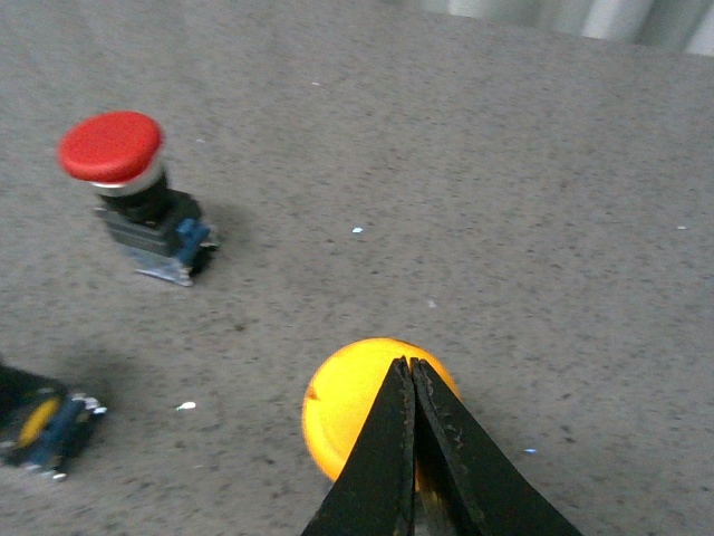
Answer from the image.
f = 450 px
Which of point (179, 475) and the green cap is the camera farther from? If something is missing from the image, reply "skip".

skip

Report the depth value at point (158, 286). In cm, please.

~22.0cm

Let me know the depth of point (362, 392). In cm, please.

~10.8cm

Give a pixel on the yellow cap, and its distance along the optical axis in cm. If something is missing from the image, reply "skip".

(357, 408), 10.6cm

